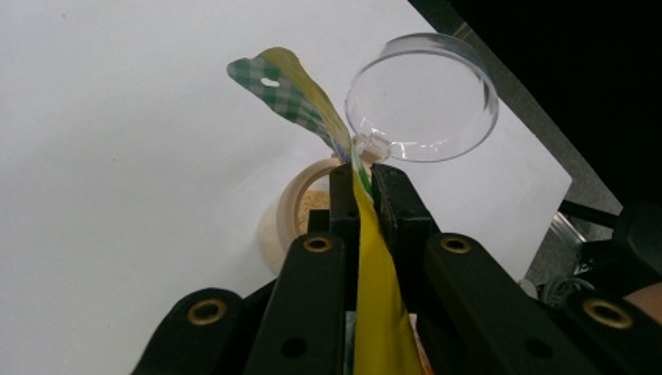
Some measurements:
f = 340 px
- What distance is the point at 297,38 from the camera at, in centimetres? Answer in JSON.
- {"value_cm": 34.0}
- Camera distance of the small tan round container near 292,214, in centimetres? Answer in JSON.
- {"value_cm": 19.8}
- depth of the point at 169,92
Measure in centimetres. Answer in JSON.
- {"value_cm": 28.2}
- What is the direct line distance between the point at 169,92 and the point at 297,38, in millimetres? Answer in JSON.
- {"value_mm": 137}
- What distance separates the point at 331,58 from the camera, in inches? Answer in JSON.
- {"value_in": 13.7}
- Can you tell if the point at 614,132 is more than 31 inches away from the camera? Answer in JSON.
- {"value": true}
